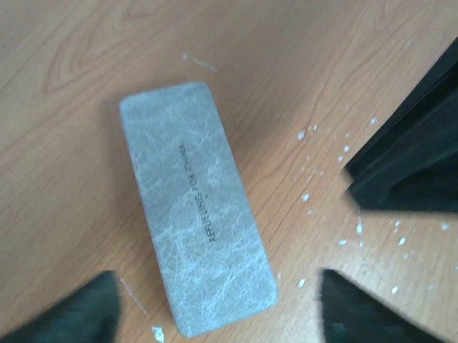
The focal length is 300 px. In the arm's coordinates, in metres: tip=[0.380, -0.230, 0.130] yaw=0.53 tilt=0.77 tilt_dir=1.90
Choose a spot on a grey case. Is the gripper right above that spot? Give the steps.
Grey case: pixel (219, 281)
Going straight down, the gripper lands at: (191, 284)
Gap right in the picture ≈ 0.017 m
Gap up in the picture ≈ 0.002 m
Picture right, in the arm's axes = (cos(yaw), sin(yaw)) = (cos(0.53), sin(0.53)) = (0.863, 0.506)
Picture up, in the arm's axes = (-sin(yaw), cos(yaw)) = (-0.506, 0.863)
Move = gap right × picture right + gap up × picture up = 0.017 × (0.863, 0.506) + 0.002 × (-0.506, 0.863) = (0.014, 0.010) m
New position = tip + move = (0.380, -0.230) + (0.014, 0.010) = (0.394, -0.220) m
Distance to move = √(0.014² + 0.010²) = 0.017 m
Lined up (within 0.02 m)? 0.017 < 0.02, so yes
